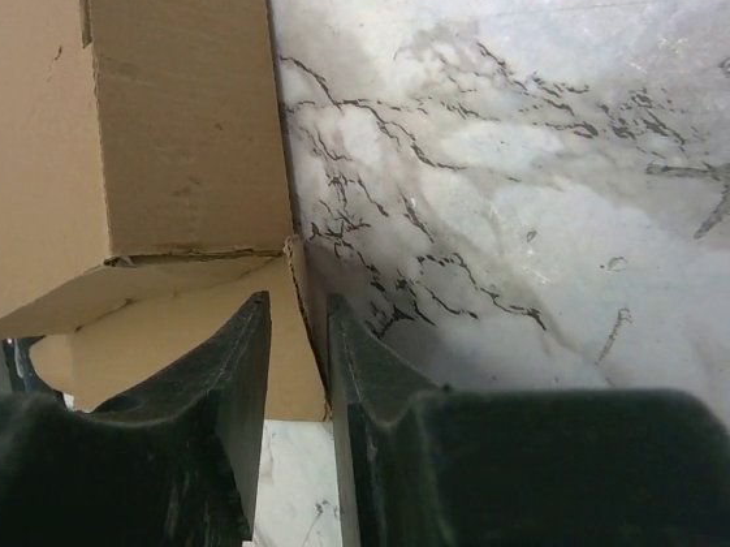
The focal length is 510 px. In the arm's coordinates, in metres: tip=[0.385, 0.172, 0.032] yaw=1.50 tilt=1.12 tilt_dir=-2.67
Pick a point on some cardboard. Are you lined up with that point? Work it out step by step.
Cardboard: at (124, 179)
Going straight down, the gripper lands at: (341, 299)
Offset right in the picture ≈ -0.020 m
Offset up in the picture ≈ 0.036 m
Picture right, in the arm's axes = (cos(yaw), sin(yaw)) = (cos(1.50), sin(1.50)) = (0.071, 0.997)
Picture up, in the arm's axes = (-sin(yaw), cos(yaw)) = (-0.997, 0.071)
Move = offset right × picture right + offset up × picture up = -0.020 × (0.071, 0.997) + 0.036 × (-0.997, 0.071) = (-0.037, -0.017) m
New position = tip + move = (0.385, 0.172) + (-0.037, -0.017) = (0.348, 0.155) m
Distance to move = √((-0.037)² + (-0.017)²) = 0.041 m
Lined up (within 0.02 m)? 0.041 ≥ 0.02, so no
